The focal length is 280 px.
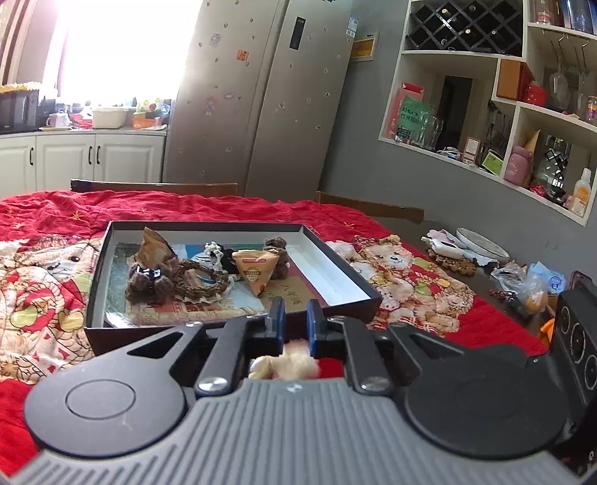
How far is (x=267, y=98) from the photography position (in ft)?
4.321

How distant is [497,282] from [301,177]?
1.233 metres

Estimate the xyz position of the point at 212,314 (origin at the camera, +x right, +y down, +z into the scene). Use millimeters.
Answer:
(-89, 82, 278)

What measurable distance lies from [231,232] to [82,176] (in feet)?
5.059

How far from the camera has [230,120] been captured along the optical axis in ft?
4.225

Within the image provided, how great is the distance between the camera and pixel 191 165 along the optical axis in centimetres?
130.6

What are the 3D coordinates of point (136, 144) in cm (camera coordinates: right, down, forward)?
(-95.7, -55.6, 141.1)

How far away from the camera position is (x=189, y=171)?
1315mm

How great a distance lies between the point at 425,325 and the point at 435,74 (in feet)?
5.038

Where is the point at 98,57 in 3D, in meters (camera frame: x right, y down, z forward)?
(-1.452, -1.322, 1.321)

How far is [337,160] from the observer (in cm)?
162.6

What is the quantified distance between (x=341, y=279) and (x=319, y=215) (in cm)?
30.8

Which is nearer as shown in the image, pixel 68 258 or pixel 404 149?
pixel 68 258

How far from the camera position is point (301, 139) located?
1.507m

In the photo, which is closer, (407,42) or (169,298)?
(169,298)

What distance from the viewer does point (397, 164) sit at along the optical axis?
4.127 ft

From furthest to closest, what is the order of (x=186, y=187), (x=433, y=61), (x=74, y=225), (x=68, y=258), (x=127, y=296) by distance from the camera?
(x=433, y=61), (x=186, y=187), (x=74, y=225), (x=68, y=258), (x=127, y=296)

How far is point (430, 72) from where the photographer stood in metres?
1.246

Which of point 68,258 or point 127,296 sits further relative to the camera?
point 68,258

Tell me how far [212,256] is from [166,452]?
310 mm

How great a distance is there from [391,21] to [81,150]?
1979 millimetres

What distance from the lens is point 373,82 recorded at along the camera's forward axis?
53.45 inches

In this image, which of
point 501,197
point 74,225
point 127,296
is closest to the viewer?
point 127,296
